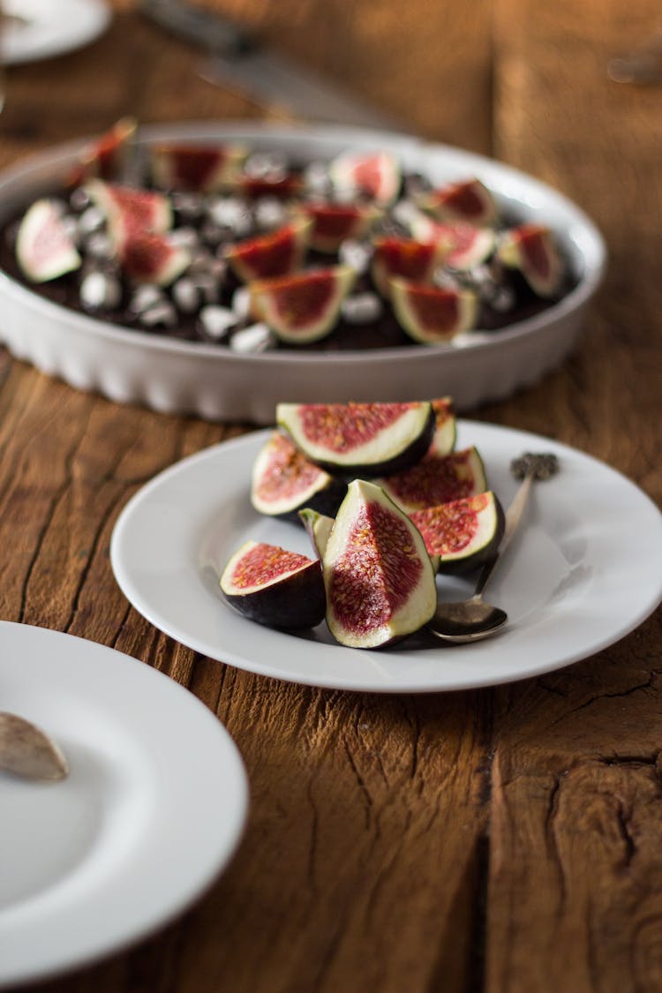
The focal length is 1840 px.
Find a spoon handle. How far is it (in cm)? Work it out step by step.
Pixel: (508, 530)
Endpoints: (477, 596), (534, 468)
Size in pixels = sqrt((534 - 477)^2 + (596 - 468)^2) = 140 px
Actual size ≈ 5.5 cm
Distance from the camera = focal length * actual size / size in pixels = 1840 * 5.5 / 140 = 72.3 cm
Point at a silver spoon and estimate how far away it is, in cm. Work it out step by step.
Pixel: (476, 606)
Endpoints: (455, 643), (543, 454)
Size in pixels = sqrt((543 - 455)^2 + (643 - 454)^2) = 208 px
Actual size ≈ 7.4 cm
Distance from the camera = focal length * actual size / size in pixels = 1840 * 7.4 / 208 = 65.5 cm
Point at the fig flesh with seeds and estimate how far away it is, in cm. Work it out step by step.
Pixel: (376, 571)
Endpoints: (364, 479), (382, 646)
Size in pixels = sqrt((382 - 364)^2 + (646 - 479)^2) = 168 px
Actual size ≈ 5.9 cm
Distance from the camera = focal length * actual size / size in pixels = 1840 * 5.9 / 168 = 64.6 cm
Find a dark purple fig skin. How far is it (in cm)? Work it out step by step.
Pixel: (285, 601)
Endpoints: (236, 610), (326, 594)
Size in pixels = sqrt((326 - 236)^2 + (610 - 594)^2) = 91 px
Actual size ≈ 3.2 cm
Distance from the camera = focal length * actual size / size in pixels = 1840 * 3.2 / 91 = 64.7 cm
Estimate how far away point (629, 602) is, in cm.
65.0
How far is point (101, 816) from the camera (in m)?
0.55
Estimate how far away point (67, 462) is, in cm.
80.9
